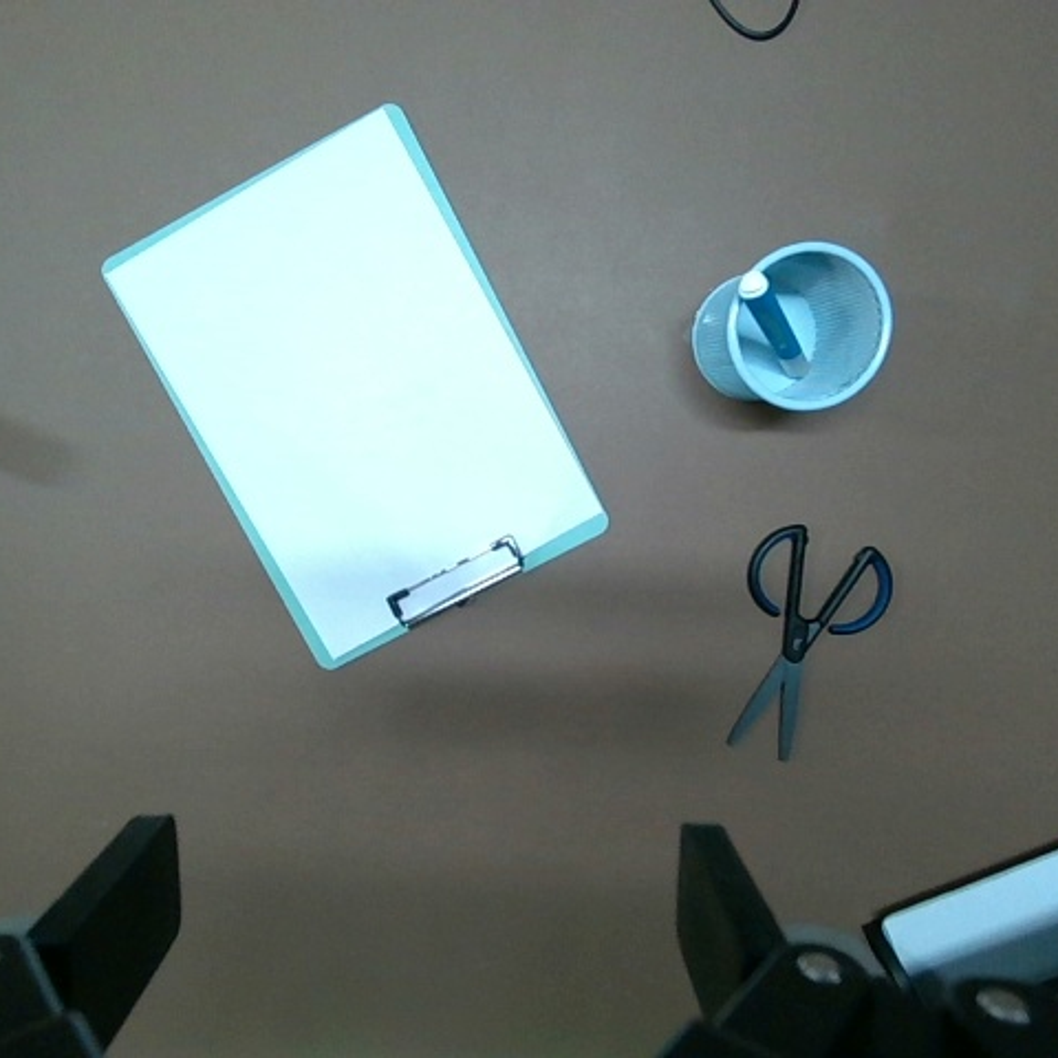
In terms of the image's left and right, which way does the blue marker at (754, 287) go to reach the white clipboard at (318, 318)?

left

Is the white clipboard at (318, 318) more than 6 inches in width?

Yes

